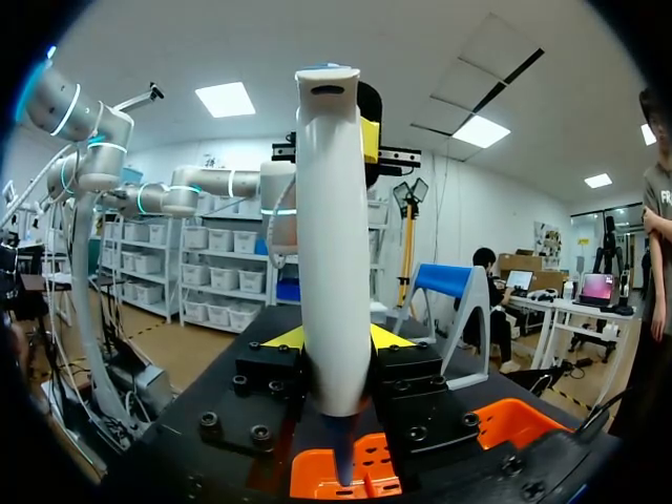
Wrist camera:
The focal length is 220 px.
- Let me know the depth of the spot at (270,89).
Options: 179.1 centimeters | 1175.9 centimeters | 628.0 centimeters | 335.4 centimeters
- 179.1 centimeters
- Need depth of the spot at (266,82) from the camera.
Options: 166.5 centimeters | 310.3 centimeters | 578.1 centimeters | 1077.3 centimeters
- 166.5 centimeters
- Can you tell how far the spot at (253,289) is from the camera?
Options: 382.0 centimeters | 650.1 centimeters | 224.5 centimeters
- 224.5 centimeters
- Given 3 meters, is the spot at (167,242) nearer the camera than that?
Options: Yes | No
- Yes
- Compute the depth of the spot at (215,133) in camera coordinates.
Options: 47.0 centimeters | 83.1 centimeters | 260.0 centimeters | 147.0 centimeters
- 260.0 centimeters
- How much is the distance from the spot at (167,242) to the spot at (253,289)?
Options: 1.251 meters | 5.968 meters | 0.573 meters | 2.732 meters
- 1.251 meters
